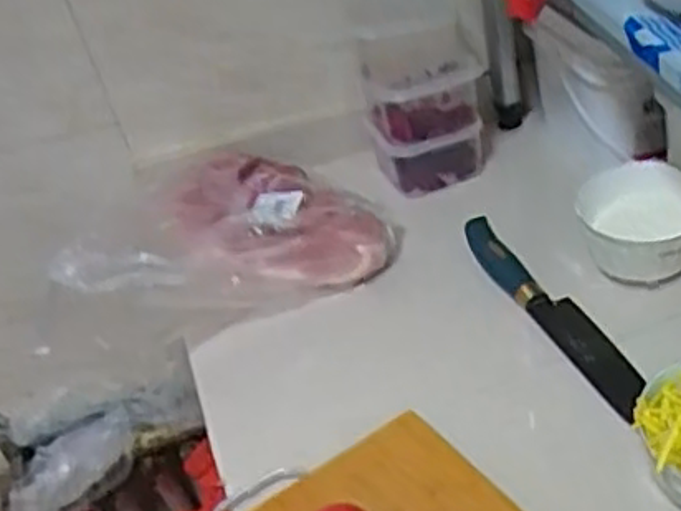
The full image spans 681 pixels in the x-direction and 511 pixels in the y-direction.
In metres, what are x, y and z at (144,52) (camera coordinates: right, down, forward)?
(-0.166, -0.181, 0.947)

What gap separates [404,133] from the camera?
0.930 meters

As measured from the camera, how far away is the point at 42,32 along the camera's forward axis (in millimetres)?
924

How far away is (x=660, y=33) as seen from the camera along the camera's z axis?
646 millimetres

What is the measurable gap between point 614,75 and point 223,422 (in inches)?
17.80

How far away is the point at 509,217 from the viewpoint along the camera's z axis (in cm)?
98.3

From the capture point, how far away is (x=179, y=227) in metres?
0.804

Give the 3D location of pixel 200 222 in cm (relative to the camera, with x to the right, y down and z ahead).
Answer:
(-10.3, -2.4, 80.5)

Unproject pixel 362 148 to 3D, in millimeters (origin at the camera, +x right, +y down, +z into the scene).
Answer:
(28, -108, 1000)

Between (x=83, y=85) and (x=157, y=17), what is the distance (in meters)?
0.100

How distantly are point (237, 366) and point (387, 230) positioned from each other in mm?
175

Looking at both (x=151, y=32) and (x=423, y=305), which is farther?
(x=151, y=32)

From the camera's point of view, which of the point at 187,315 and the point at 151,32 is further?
the point at 151,32

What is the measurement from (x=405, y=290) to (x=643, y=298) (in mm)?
203

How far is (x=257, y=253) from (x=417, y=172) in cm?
20.1

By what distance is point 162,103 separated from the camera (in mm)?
996

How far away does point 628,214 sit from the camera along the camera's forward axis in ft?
2.566

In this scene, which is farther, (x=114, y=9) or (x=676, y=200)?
(x=114, y=9)

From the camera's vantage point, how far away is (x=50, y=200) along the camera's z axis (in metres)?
0.976

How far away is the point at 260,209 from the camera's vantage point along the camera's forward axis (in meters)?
0.829

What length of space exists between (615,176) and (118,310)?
16.24 inches
